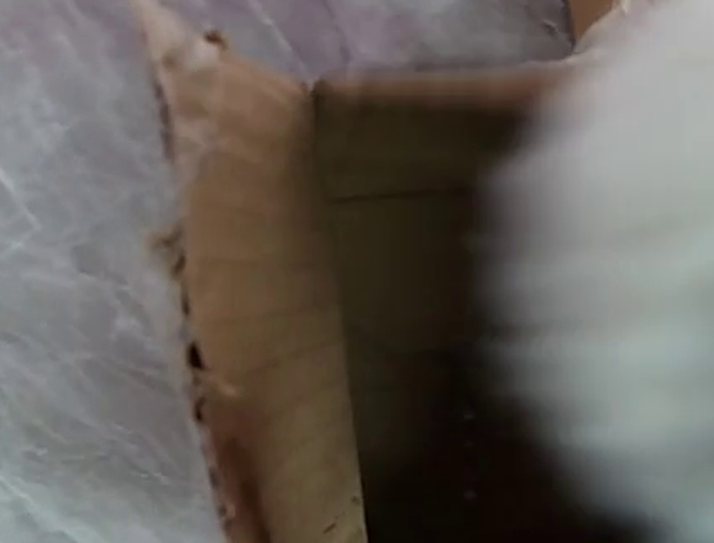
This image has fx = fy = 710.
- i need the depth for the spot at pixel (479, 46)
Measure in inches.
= 13.9
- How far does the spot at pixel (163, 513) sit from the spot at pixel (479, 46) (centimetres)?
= 27.1
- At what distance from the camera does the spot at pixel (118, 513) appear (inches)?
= 9.9
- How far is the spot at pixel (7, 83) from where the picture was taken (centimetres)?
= 24.3
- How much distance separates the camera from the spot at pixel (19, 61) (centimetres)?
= 24.5
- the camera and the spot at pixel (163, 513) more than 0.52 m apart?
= no
